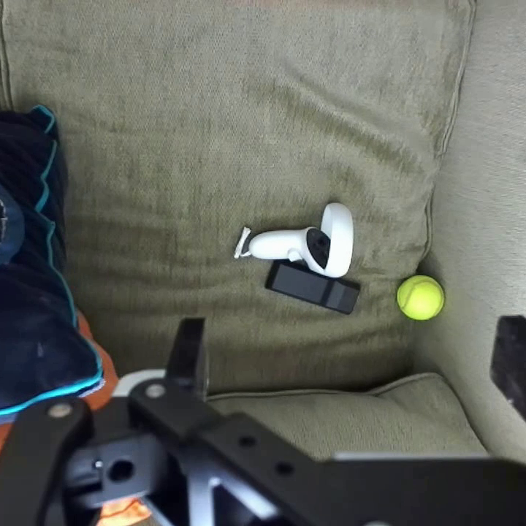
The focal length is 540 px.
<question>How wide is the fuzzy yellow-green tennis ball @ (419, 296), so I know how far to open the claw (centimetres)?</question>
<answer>6.2 centimeters.</answer>
